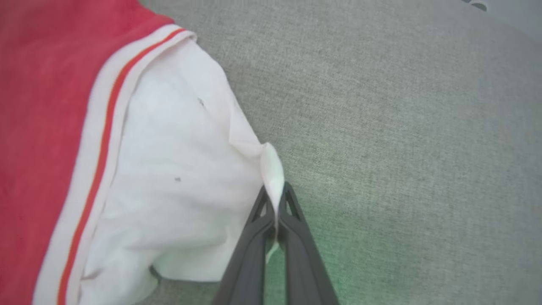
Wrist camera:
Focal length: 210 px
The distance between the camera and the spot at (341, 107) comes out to 132 millimetres.
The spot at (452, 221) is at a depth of 127 millimetres.
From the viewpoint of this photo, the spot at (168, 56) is 111 millimetres away.
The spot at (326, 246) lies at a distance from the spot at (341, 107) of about 83 millimetres.
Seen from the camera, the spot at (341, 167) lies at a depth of 123 millimetres.
